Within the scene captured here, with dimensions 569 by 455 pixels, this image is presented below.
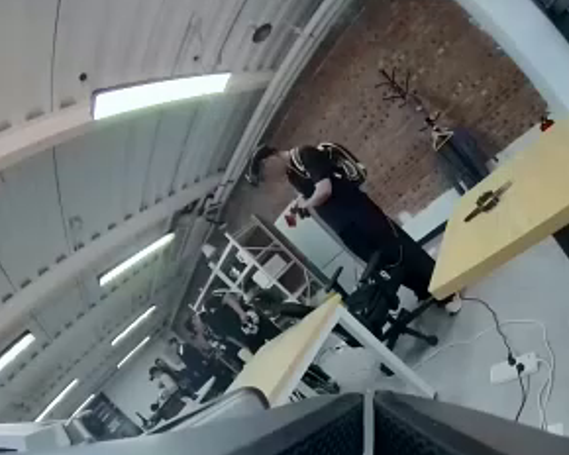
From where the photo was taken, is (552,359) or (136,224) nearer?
(552,359)

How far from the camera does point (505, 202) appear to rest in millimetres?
614

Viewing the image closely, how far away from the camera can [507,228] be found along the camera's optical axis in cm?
51.7

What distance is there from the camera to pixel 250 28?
8.692 ft

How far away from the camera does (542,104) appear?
78.36 inches

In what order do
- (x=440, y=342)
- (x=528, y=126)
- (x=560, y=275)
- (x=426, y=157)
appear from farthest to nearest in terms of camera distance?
(x=426, y=157) → (x=528, y=126) → (x=440, y=342) → (x=560, y=275)

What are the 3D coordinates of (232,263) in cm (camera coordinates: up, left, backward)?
(-56.8, 83.2, -480.5)

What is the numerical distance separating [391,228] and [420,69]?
1.839 metres

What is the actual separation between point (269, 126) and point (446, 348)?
3.336 meters

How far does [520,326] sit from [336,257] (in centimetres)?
267.2

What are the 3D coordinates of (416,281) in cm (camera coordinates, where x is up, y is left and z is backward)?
(-37.7, -90.6, -188.8)

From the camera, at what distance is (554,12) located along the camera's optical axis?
3.269ft

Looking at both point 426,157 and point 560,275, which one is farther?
point 426,157

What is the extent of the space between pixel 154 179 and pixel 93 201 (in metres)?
0.800

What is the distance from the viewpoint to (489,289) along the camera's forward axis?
4.977 ft

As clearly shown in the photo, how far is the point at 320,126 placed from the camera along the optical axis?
345.5cm

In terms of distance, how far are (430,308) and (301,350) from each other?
1.284m

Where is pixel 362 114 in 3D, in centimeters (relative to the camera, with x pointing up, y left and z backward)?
(126.4, -81.0, -310.8)

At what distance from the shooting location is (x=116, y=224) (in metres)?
3.657

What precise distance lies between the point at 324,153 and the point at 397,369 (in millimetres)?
1378

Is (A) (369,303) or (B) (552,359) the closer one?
(B) (552,359)

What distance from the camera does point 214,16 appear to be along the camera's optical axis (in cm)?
225.1

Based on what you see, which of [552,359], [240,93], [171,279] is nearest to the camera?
[552,359]
